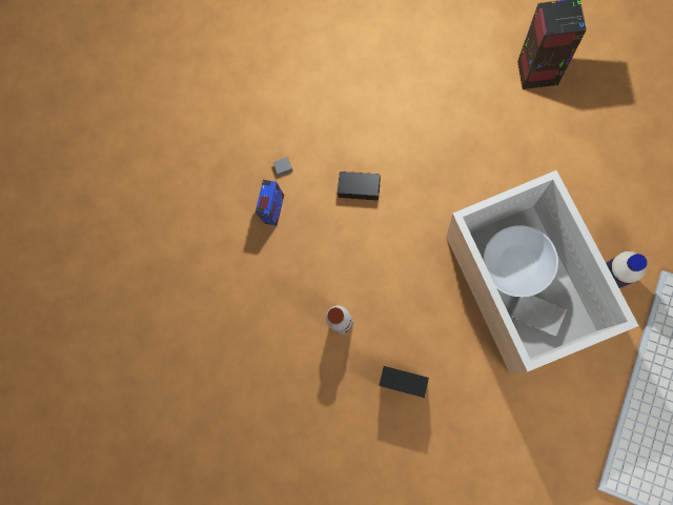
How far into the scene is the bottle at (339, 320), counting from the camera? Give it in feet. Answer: 3.7
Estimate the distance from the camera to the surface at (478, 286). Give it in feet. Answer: 3.7
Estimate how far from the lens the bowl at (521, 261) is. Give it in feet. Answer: 3.9
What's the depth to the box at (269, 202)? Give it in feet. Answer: 4.0
